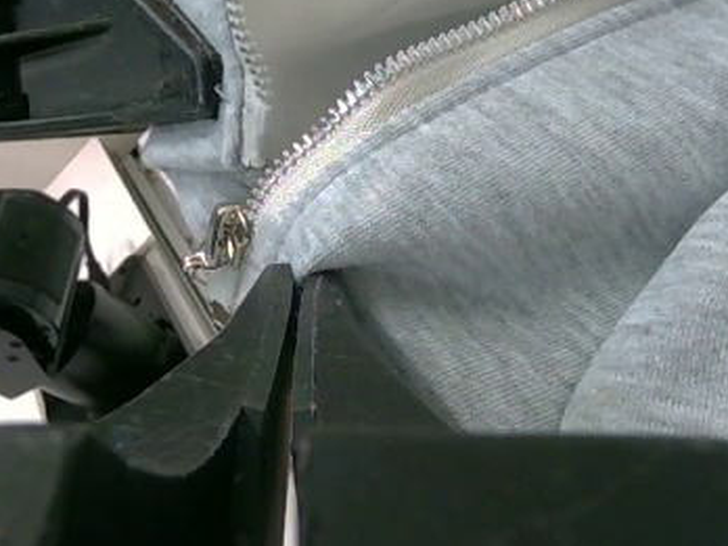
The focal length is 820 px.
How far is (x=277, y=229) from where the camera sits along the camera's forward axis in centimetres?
14.7

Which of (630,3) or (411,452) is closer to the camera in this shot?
(411,452)

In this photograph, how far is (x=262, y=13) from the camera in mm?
155

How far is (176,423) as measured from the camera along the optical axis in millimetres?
80

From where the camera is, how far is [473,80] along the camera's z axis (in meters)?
0.142

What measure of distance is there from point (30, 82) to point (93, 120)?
2.8 cm

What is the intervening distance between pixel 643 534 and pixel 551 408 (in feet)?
0.376

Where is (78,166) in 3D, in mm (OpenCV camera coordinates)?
(-246, -92, 694)

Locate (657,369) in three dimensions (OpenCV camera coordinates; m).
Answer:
(0.048, 0.016, 0.139)

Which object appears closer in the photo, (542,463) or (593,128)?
(542,463)

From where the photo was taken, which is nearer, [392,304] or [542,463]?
[542,463]

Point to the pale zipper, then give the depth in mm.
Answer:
(482, 42), 146 mm

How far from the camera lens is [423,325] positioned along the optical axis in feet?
0.477

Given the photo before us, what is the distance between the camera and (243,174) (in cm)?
16.9

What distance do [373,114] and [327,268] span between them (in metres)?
0.028

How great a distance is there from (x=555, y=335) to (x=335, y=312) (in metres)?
0.048

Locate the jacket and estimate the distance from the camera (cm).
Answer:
[649,107], 14.6 cm

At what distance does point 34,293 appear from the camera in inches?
15.20

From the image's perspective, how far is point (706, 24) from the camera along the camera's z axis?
0.506ft
